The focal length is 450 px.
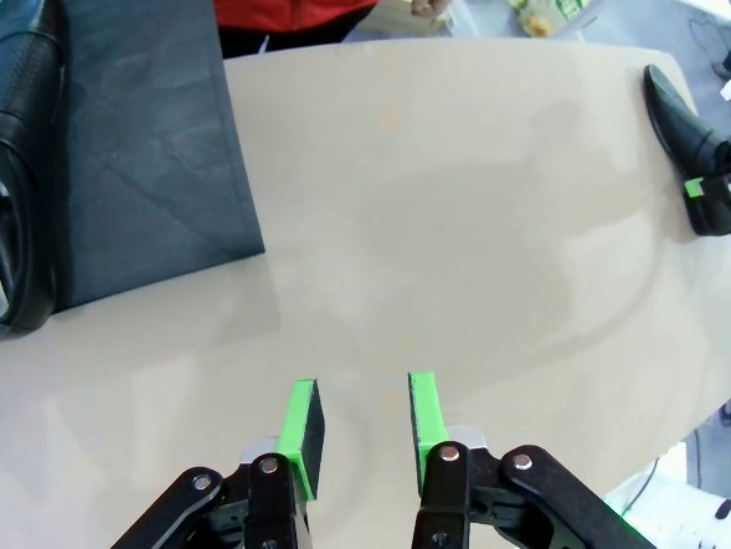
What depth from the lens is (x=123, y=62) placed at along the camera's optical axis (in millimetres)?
281

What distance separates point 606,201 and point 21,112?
597 mm

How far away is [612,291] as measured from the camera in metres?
0.499

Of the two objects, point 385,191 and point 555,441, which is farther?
point 555,441

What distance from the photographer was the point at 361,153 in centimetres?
43.0

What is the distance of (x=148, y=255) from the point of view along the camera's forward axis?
31.4 cm

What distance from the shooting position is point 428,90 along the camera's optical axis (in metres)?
0.454

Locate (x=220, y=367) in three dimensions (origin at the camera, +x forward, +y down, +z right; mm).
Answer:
(383, 82, -130)

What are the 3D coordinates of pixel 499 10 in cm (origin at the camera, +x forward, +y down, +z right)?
(153.4, -105.6, 53.7)

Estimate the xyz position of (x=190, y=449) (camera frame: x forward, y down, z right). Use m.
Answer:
(0.370, 0.159, -0.160)

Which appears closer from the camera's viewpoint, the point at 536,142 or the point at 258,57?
the point at 258,57

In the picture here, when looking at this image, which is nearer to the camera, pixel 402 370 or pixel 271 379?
pixel 271 379

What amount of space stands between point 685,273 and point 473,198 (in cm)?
37.3

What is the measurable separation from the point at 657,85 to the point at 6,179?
74.4 cm

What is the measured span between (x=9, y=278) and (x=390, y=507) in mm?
398

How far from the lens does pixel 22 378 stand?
0.331m

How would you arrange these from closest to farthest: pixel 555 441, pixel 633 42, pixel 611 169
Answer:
1. pixel 555 441
2. pixel 611 169
3. pixel 633 42

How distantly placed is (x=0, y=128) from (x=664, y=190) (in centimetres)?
73.5

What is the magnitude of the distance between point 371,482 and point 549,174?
1.273 ft

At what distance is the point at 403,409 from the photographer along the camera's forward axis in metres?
0.423

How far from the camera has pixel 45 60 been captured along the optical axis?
229mm

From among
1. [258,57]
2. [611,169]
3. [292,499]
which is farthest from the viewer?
[611,169]

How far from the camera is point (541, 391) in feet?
1.520
